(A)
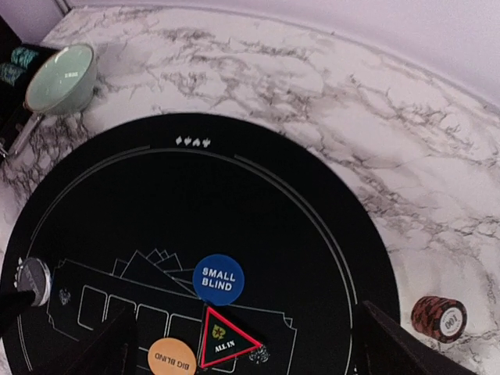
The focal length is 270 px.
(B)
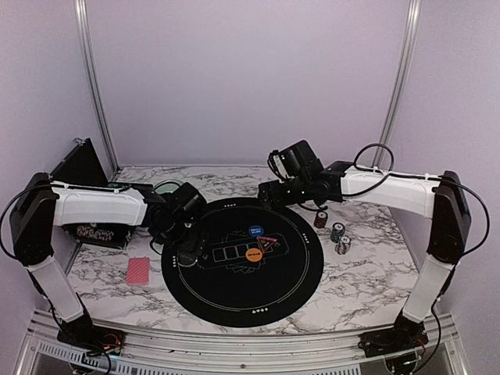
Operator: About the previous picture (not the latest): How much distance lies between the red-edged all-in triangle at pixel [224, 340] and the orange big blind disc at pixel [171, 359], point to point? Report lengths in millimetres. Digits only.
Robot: 57
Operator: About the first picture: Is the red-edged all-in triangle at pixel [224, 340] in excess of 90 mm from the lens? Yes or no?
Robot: Yes
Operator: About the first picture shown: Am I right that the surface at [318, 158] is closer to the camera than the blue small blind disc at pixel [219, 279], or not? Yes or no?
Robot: No
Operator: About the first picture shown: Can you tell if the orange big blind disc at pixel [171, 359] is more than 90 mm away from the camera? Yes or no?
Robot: Yes
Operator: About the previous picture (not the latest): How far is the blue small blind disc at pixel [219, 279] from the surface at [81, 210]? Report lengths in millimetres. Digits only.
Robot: 180
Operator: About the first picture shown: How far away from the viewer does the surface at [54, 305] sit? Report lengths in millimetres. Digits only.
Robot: 237
